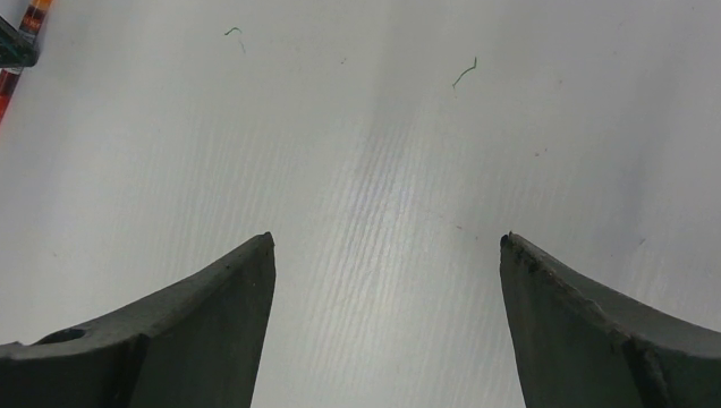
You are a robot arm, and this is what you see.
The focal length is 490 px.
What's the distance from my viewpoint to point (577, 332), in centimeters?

9 centimeters.

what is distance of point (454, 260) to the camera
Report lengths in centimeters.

Roughly 23 centimeters from the viewpoint.

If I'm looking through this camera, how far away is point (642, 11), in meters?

0.19 meters.

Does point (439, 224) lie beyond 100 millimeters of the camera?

yep

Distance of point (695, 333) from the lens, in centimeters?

I'd say 7 centimeters.

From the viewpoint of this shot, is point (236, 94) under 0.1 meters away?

nope

